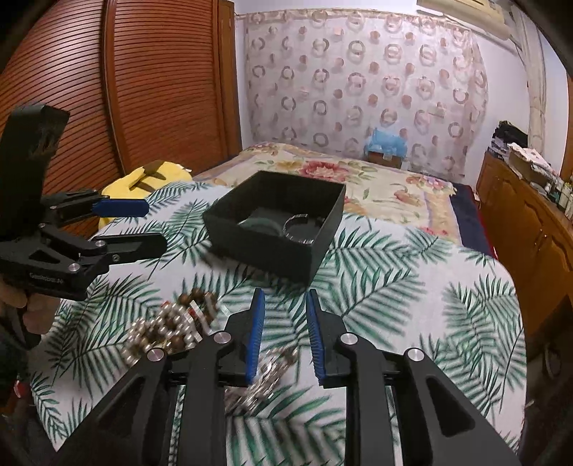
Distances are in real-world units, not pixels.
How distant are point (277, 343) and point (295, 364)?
24mm

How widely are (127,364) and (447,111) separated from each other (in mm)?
2250

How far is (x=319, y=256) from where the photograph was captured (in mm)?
219

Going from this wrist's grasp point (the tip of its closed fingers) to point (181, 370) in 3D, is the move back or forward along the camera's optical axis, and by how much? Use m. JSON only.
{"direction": "back", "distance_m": 0.066}

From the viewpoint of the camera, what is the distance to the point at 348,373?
0.209 ft

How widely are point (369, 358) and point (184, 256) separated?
251 millimetres

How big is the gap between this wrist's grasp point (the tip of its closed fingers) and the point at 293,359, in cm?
6.6

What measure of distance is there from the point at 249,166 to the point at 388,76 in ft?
4.85

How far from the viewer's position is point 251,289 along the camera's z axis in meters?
0.22

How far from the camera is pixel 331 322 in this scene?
92 mm

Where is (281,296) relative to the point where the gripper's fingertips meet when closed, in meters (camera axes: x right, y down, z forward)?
(-0.005, 0.017, 0.082)

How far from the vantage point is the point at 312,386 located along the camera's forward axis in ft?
0.47

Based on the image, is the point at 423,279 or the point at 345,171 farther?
the point at 345,171

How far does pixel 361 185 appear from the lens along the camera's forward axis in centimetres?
102.5

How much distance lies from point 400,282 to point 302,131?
6.860 ft

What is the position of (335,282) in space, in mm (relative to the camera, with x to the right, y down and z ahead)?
(52, 42, 221)

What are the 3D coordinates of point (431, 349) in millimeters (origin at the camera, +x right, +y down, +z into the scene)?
(132, 98, 150)

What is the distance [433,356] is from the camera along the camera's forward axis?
0.14 metres

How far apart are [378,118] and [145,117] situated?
5.883 feet

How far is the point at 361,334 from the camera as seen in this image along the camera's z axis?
173mm

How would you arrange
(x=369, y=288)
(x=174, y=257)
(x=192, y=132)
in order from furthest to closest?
1. (x=192, y=132)
2. (x=174, y=257)
3. (x=369, y=288)

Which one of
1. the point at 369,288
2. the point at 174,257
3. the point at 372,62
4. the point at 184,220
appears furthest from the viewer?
the point at 372,62

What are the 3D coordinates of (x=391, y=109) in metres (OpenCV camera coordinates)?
(0.930, -1.155, 1.515)

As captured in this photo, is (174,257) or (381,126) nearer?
(174,257)

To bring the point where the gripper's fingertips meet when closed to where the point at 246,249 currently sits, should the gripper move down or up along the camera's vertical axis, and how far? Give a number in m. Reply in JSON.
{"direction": "up", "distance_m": 0.029}

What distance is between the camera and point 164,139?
874 millimetres

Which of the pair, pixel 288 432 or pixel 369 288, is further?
pixel 369 288
